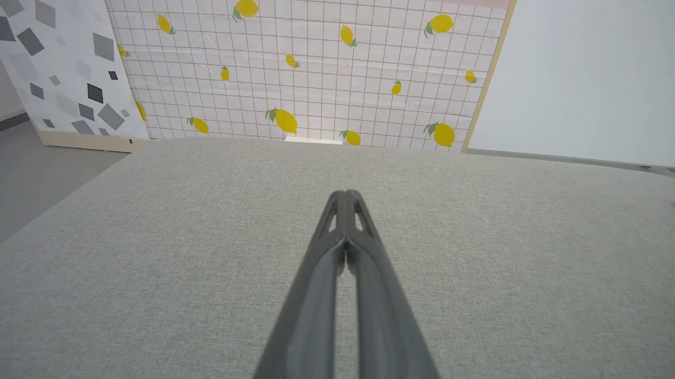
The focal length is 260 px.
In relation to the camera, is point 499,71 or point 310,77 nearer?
point 310,77

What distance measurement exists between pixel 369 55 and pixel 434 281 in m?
0.755

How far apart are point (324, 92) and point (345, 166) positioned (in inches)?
22.44

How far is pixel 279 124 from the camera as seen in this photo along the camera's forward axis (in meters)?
0.948

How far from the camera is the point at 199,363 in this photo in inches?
6.63

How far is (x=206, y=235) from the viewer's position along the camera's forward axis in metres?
0.256

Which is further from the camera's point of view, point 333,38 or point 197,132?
point 197,132

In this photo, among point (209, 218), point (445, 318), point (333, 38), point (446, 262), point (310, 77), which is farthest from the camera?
point (310, 77)

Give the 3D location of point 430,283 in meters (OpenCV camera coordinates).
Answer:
(0.082, 0.090, 0.220)

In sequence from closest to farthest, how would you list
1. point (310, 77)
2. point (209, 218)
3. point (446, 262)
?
point (446, 262)
point (209, 218)
point (310, 77)

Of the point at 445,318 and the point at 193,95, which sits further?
the point at 193,95

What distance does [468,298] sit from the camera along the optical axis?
0.211 metres

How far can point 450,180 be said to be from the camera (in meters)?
0.361

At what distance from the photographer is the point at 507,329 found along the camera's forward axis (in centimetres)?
19.2

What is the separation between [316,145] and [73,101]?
3.636 feet

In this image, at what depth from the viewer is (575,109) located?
39.99 inches

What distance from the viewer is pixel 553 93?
98.8 centimetres

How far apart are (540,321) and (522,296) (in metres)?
0.022

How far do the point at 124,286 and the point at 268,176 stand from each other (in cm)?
19.0

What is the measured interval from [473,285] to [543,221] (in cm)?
15.1

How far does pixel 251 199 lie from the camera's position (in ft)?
0.998

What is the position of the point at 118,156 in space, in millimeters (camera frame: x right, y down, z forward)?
(-884, -96, 1015)

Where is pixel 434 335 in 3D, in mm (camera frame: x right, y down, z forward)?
(73, 116, 188)
